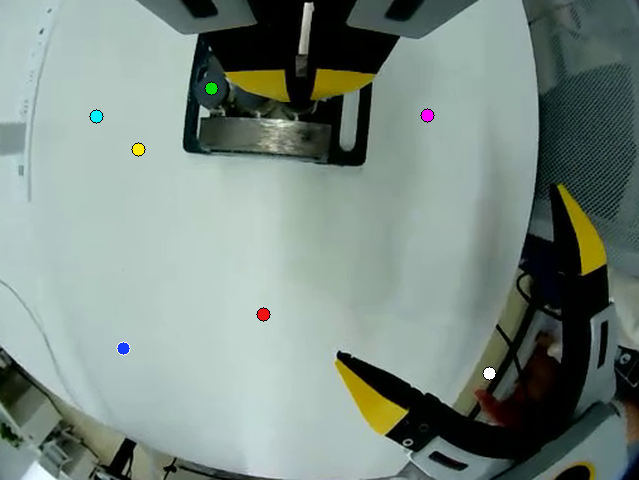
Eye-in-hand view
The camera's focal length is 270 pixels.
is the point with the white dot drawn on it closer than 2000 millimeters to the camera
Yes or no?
yes
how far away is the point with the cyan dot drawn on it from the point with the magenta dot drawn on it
297 millimeters
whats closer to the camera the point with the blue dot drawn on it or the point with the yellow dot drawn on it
the point with the yellow dot drawn on it
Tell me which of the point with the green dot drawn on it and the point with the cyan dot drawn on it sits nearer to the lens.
the point with the green dot drawn on it
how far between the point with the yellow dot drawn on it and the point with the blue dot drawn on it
234 millimeters
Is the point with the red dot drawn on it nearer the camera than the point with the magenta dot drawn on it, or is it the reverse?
the point with the magenta dot drawn on it
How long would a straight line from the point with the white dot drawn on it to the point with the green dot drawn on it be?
1957 millimeters
